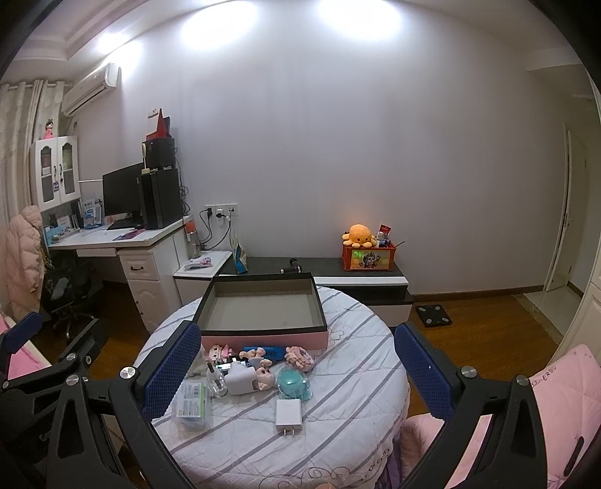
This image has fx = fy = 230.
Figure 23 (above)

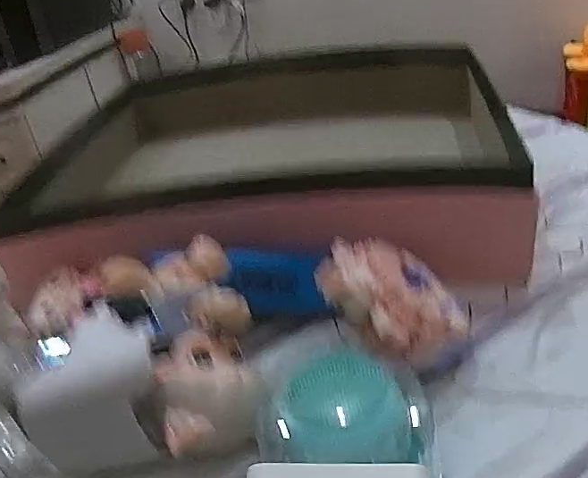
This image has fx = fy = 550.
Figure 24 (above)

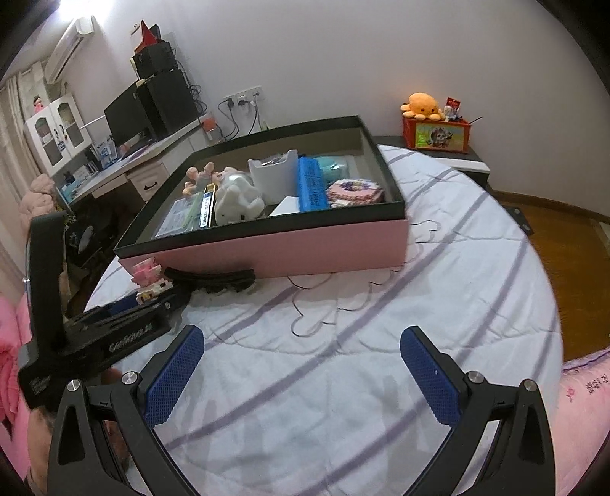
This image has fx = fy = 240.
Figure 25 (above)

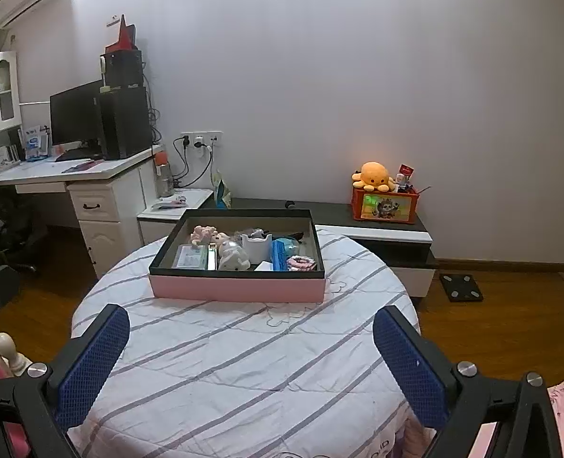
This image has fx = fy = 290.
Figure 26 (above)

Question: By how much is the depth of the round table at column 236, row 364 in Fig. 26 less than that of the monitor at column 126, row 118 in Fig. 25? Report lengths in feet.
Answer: 2.3 feet

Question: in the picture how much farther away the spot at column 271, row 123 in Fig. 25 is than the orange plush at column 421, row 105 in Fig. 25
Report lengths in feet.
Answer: approximately 1.4 feet

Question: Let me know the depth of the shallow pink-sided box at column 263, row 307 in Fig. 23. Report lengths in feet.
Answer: approximately 1.9 feet

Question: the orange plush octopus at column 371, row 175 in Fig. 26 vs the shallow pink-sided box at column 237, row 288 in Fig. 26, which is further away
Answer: the orange plush octopus

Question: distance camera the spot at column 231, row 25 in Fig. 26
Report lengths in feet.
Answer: approximately 4.1 feet

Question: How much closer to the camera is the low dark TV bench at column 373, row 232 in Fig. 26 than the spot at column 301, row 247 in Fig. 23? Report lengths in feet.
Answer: 1.0 feet

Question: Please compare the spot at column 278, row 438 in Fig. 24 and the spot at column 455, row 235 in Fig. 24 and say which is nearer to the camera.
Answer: the spot at column 278, row 438 in Fig. 24

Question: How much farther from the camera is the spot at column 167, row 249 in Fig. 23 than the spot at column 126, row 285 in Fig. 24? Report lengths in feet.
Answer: 3.5 feet

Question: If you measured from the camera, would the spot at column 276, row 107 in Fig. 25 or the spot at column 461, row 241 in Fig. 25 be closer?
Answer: the spot at column 461, row 241 in Fig. 25

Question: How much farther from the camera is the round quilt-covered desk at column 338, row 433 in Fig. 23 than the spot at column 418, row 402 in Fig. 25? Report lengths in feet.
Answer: 0.5 feet

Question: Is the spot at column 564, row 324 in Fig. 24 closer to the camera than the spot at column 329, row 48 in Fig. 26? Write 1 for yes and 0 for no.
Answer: 1

